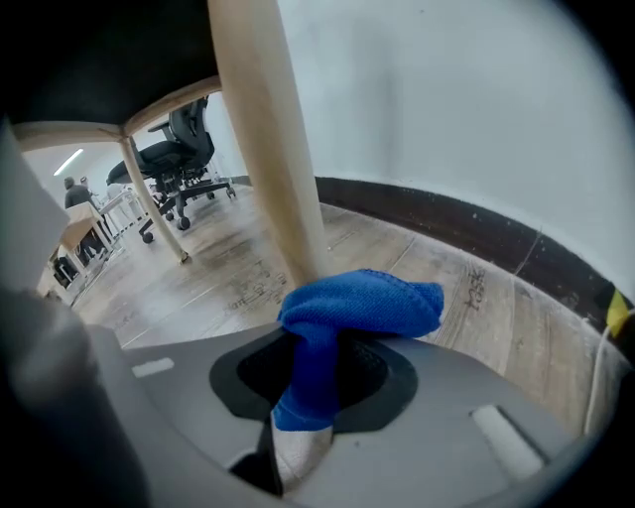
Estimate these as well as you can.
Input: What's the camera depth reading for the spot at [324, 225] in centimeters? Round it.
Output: 36 cm
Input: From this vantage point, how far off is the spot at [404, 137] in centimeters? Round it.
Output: 20 cm
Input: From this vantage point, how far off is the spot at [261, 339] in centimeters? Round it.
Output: 7 cm
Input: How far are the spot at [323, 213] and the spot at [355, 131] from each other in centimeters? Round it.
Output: 22 cm
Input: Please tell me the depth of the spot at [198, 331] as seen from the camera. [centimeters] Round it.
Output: 18 cm
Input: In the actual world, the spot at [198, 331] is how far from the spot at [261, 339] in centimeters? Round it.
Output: 20 cm
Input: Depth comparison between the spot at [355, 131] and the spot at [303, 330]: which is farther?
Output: The spot at [355, 131]
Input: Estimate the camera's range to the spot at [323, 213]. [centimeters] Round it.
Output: 41 cm
